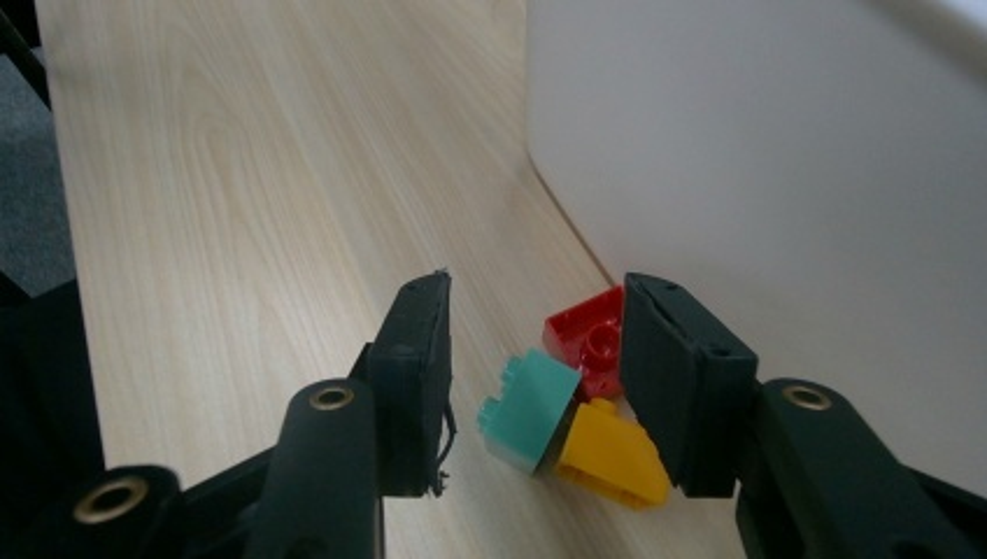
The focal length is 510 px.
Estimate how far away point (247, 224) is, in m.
0.226
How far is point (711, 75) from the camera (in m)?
0.105
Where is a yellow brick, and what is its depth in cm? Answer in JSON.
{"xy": [611, 457], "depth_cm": 14.8}
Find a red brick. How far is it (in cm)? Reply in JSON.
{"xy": [590, 338], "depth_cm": 17.8}
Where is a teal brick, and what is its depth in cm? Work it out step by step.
Location: (529, 411)
Opposite edges: (499, 392), (560, 425)
Span in the image = √((560 − 499)² + (425 − 392)²) = 69 px
Real span ≈ 2.1 cm
Distance = focal length × real span ÷ span in the image = 510 × 2.1 ÷ 69 = 15.5 cm
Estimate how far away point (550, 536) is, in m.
0.167
